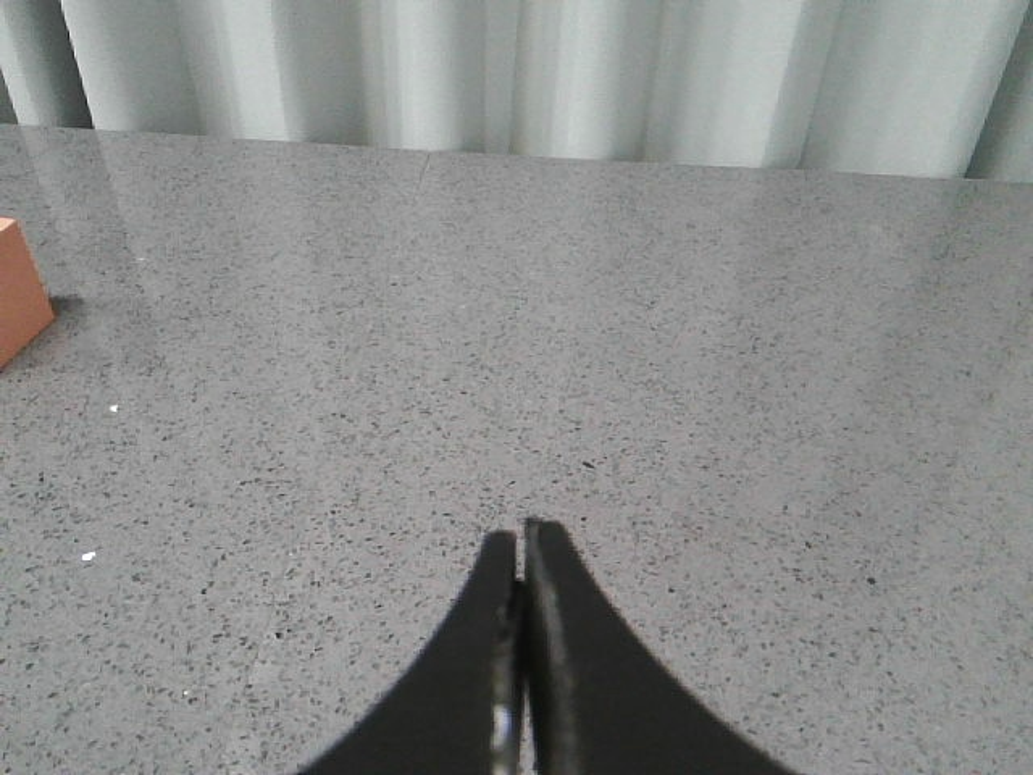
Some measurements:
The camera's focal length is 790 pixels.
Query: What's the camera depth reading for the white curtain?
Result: About 24.6 inches.
